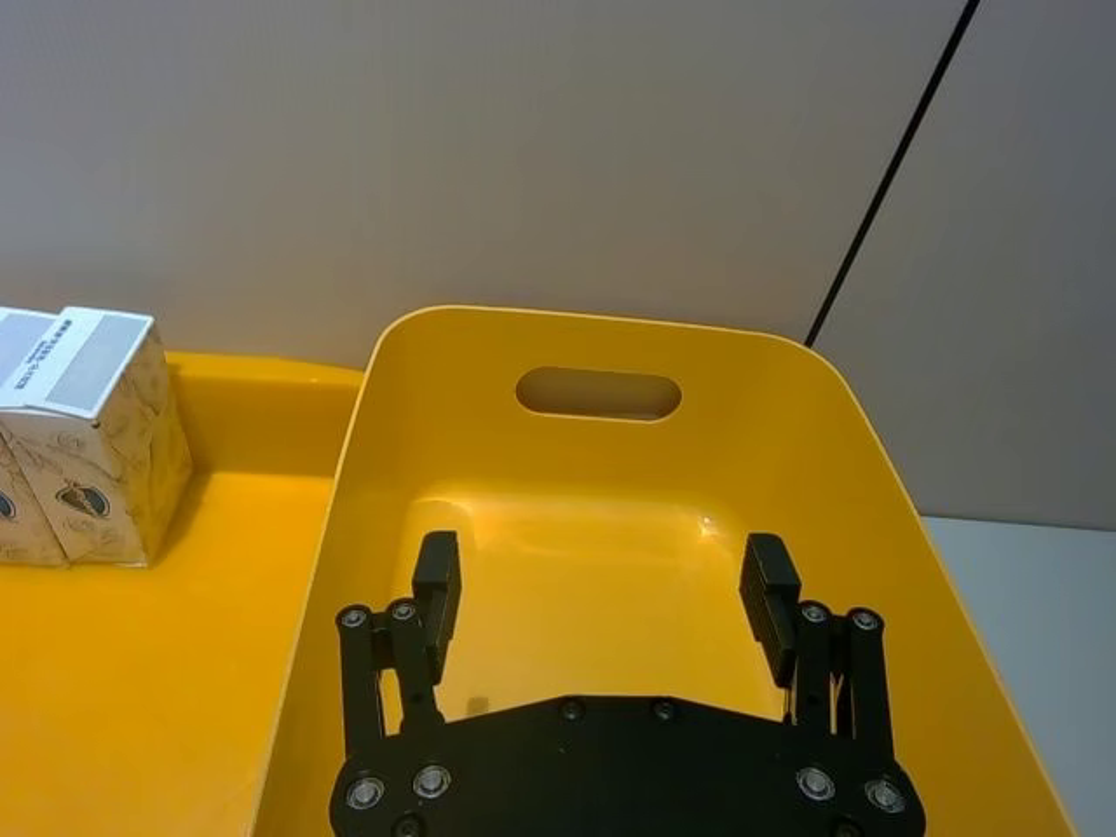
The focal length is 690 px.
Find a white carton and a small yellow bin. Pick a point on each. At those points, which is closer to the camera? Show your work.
White carton: pixel (91, 422), depth ≈ 24.7 cm
Small yellow bin: pixel (602, 527), depth ≈ 37.2 cm
Depths: 24.7 < 37.2
Closer to the camera: white carton
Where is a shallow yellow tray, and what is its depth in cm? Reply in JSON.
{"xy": [142, 679], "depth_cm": 28.1}
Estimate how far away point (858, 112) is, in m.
0.249
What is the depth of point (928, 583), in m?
0.240
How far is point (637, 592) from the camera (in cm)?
34.8
